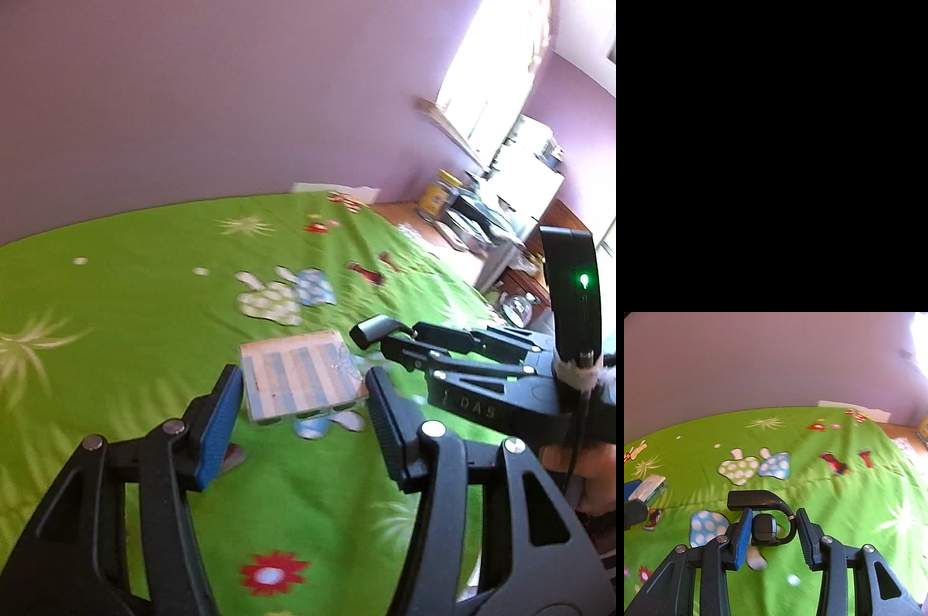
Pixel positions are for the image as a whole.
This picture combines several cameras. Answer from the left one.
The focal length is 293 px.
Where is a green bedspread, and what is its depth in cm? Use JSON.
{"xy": [111, 308], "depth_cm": 17.4}
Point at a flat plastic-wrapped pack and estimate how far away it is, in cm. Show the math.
Position in the image: (295, 374)
Edge pixels: (244, 383), (357, 367)
Size in pixels = sqrt((357 - 244)**2 + (383 - 367)**2) = 114 px
True size ~ 4.8 cm
Depth = focal length * true size / size in pixels = 293 * 4.8 / 114 = 12.3 cm
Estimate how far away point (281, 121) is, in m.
0.32
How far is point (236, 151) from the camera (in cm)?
30.5
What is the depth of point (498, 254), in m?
1.74
